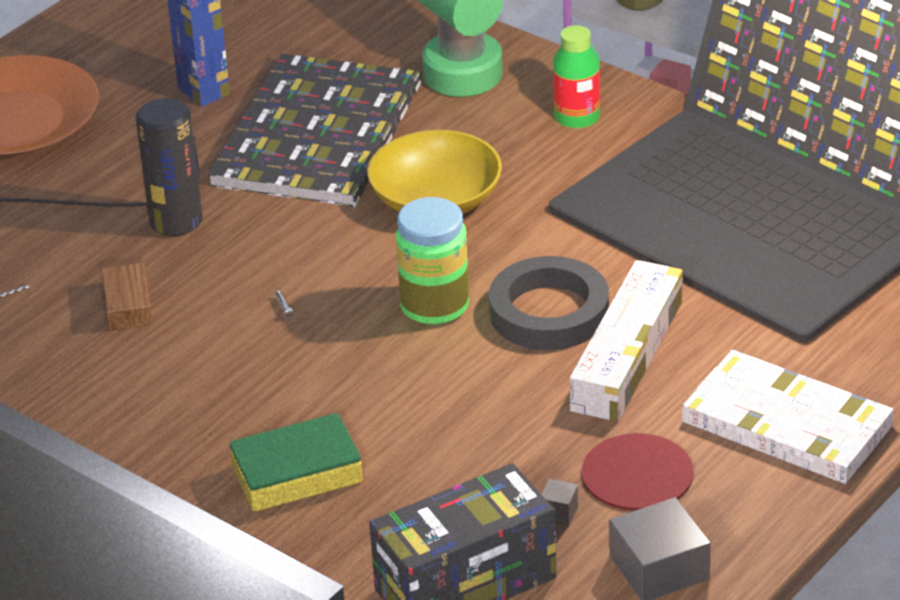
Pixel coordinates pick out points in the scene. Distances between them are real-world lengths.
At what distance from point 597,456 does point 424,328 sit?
0.812 feet

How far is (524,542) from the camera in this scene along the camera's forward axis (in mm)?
2325

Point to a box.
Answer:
[625, 341]

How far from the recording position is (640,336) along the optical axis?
2.556 m

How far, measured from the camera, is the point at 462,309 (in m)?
2.646

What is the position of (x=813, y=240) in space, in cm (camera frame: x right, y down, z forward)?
(34.9, -5.7, 270.4)

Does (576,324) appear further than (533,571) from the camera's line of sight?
Yes

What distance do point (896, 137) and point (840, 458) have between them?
42.0 centimetres

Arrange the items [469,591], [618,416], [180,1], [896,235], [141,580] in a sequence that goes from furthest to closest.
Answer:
[180,1]
[896,235]
[618,416]
[469,591]
[141,580]

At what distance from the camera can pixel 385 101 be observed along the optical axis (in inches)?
114.88

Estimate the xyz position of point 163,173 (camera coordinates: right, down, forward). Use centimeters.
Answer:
(-27.7, -12.2, 272.2)

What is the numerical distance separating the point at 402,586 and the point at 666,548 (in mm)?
222

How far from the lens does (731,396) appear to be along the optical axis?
251.6 cm

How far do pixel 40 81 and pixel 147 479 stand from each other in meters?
0.651

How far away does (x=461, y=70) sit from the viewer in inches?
115.07

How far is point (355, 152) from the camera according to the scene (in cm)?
284.8

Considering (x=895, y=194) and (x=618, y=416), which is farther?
(x=895, y=194)

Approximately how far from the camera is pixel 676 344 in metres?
2.609
